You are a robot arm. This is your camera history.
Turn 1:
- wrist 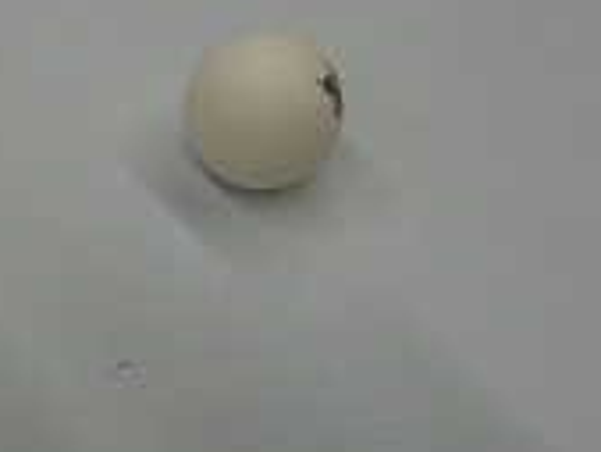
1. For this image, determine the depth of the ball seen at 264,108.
approx. 18.0 cm
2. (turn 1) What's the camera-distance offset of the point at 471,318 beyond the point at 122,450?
approx. 4.0 cm
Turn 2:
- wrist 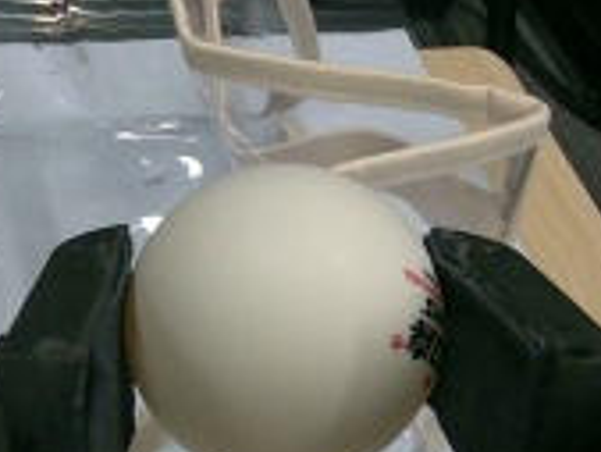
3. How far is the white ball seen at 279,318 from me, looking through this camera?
approx. 8.4 cm
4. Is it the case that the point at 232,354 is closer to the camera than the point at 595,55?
yes
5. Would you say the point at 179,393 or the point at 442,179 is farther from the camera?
the point at 442,179
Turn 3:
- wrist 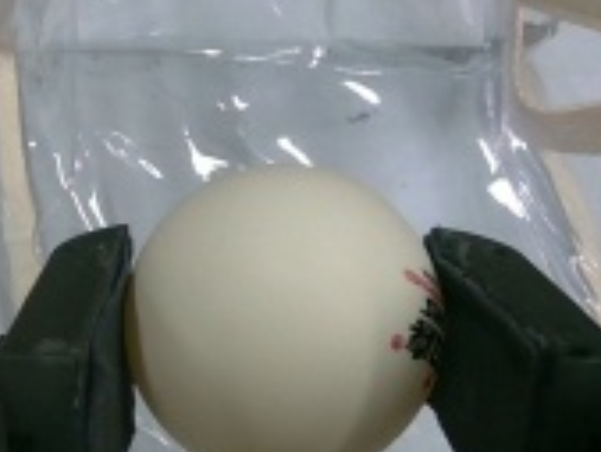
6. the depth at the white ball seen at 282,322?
approx. 8.3 cm
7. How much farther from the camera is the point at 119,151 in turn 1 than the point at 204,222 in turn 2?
11.2 cm
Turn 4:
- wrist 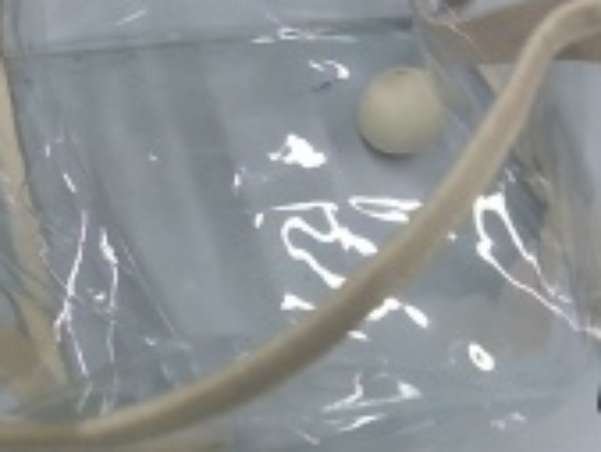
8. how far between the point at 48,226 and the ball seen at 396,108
approx. 17.5 cm
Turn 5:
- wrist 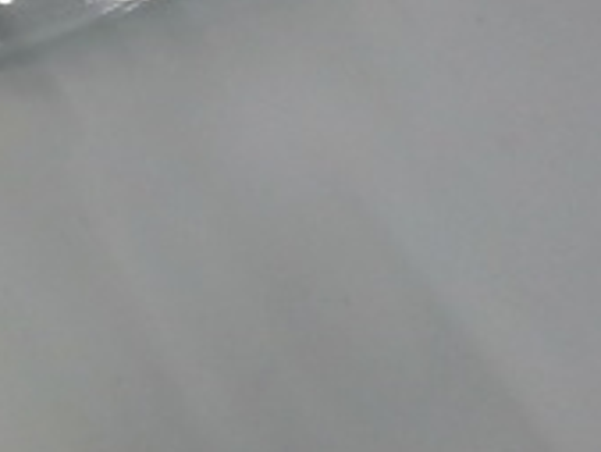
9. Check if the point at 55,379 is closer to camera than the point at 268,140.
yes
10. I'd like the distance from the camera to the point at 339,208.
approx. 27.5 cm
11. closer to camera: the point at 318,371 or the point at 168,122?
the point at 318,371
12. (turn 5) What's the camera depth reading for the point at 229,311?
approx. 24.7 cm
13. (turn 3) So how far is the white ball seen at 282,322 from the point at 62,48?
approx. 26.9 cm
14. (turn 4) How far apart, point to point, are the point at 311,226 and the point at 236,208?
approx. 3.4 cm
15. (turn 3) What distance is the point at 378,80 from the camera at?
approx. 36.7 cm
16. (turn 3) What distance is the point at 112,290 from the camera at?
approx. 8.6 cm
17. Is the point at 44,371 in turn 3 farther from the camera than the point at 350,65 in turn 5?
no
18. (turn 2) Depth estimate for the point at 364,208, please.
approx. 9.4 cm
